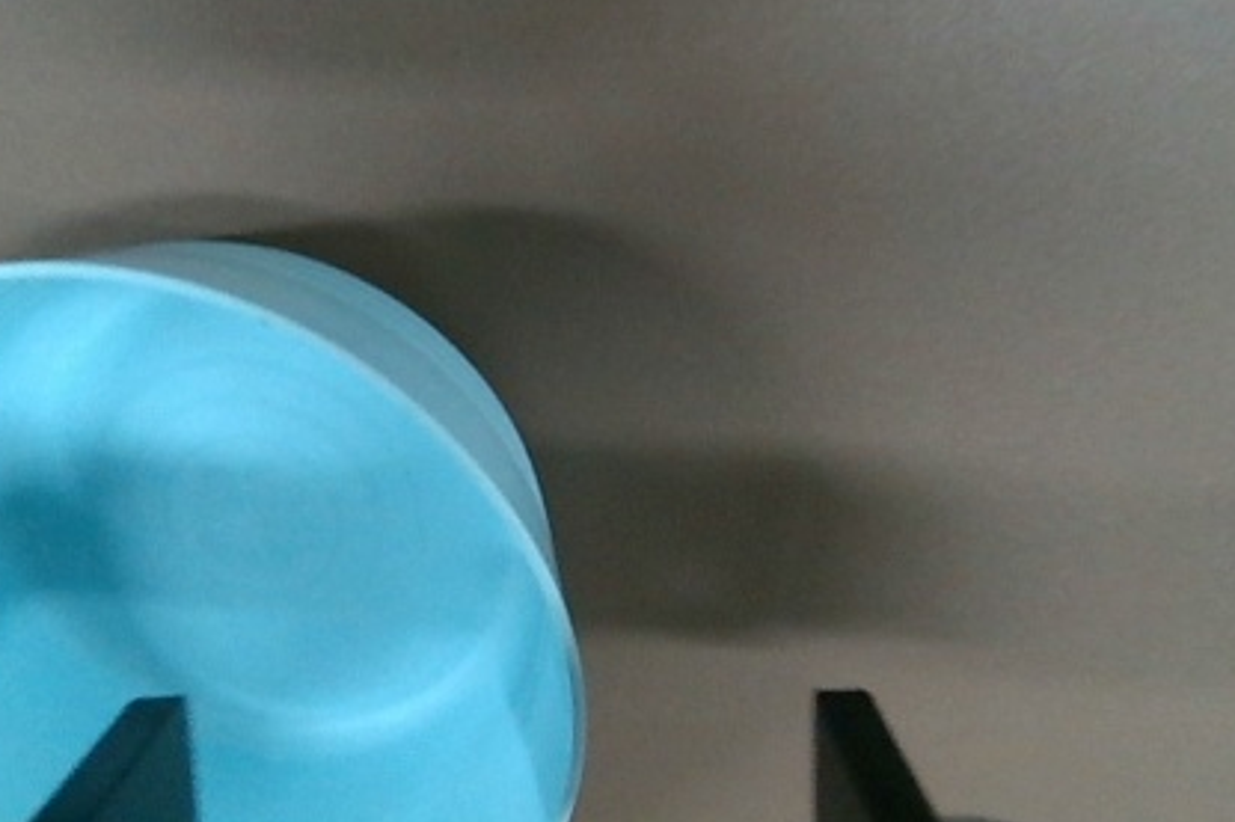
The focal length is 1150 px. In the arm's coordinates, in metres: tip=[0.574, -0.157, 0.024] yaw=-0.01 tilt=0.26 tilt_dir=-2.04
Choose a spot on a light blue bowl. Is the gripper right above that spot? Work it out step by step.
Light blue bowl: at (34, 497)
Spot straight below the gripper: (521, 660)
Error right in the picture ≈ -0.085 m
Error up in the picture ≈ 0.016 m
Picture right, in the arm's axes = (cos(yaw), sin(yaw)) = (cos(-0.01), sin(-0.01)) = (1.000, -0.010)
Picture up, in the arm's axes = (-sin(yaw), cos(yaw)) = (0.010, 1.000)
Move = error right × picture right + error up × picture up = -0.085 × (1.000, -0.010) + 0.016 × (0.010, 1.000) = (-0.085, 0.017) m
New position = tip + move = (0.574, -0.157) + (-0.085, 0.017) = (0.489, -0.140) m
Distance to move = √((-0.085)² + 0.017²) = 0.087 m
Lined up (within 0.02 m)? 0.087 ≥ 0.02, so no
